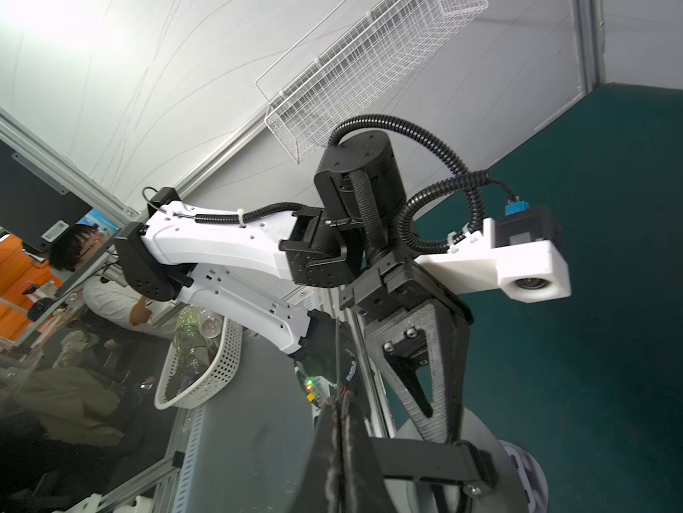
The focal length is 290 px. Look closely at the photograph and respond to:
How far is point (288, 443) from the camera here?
55.7cm

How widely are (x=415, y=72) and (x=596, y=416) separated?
1.940ft

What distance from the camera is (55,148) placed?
22.40 inches

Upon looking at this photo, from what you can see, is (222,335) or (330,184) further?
(222,335)

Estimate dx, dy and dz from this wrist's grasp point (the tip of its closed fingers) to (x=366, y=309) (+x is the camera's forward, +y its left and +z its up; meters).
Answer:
(0.110, -0.019, 0.014)

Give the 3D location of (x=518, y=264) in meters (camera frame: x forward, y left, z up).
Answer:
(0.164, -0.099, -0.004)

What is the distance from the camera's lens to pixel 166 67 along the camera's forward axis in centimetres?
52.1

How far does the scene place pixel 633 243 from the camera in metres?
0.425

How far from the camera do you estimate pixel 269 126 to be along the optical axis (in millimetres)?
557

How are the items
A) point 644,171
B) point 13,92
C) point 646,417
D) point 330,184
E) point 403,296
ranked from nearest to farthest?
point 403,296 < point 330,184 < point 646,417 < point 644,171 < point 13,92

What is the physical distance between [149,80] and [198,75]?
0.302 feet

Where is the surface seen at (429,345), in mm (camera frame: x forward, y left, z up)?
(179, -54, -50)

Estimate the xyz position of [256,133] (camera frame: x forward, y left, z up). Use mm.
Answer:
(585, 175, 238)

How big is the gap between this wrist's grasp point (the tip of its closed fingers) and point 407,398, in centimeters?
10.2

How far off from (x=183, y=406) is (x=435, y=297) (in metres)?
0.792

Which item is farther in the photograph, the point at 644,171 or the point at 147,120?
the point at 147,120

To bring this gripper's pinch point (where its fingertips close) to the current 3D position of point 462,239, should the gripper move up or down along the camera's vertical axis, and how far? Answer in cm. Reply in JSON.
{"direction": "up", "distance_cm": 6.0}

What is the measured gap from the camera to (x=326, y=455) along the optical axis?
0.074m

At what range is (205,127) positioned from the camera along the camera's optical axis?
584mm

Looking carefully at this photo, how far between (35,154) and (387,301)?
0.761m

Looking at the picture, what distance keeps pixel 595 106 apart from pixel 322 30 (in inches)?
23.43

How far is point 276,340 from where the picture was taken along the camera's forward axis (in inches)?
17.85

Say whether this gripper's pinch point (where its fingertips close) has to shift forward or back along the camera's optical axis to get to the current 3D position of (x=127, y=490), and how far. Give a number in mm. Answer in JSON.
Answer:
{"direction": "back", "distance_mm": 33}

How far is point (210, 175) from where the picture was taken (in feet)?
2.064

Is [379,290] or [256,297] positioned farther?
[256,297]

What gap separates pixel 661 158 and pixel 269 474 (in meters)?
0.842

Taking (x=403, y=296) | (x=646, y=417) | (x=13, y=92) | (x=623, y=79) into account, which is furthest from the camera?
(x=623, y=79)
